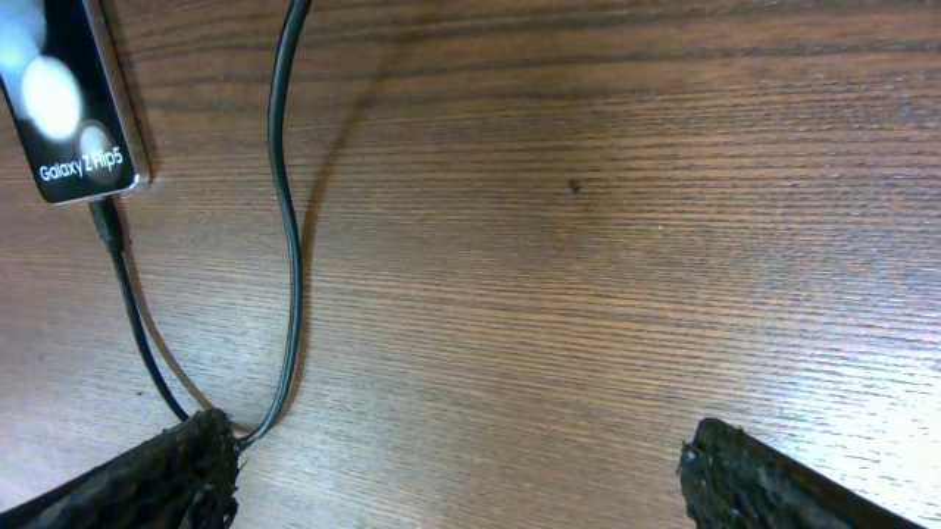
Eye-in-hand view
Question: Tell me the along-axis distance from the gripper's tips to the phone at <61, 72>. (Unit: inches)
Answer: About 5.7 inches along the axis.

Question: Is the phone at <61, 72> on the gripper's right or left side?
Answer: Left for the phone at <61, 72>.

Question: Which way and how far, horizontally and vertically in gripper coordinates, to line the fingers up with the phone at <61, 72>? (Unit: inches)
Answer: It's 6.9 inches to the left and 2.4 inches up.

